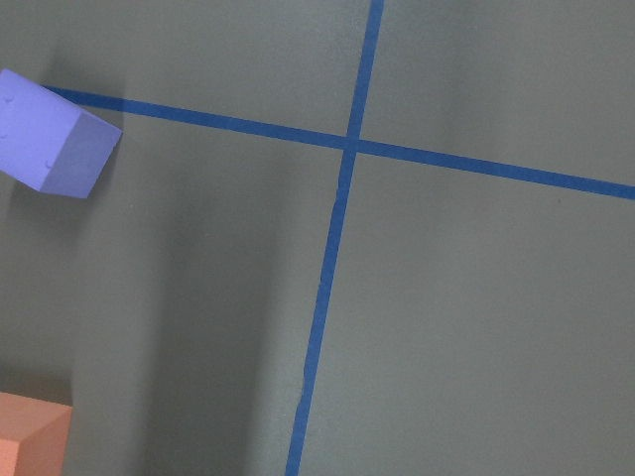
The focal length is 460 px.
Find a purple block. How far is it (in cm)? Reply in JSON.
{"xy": [55, 134], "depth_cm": 29.9}
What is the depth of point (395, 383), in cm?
35.5
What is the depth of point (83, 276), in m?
0.359
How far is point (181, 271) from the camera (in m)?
0.358
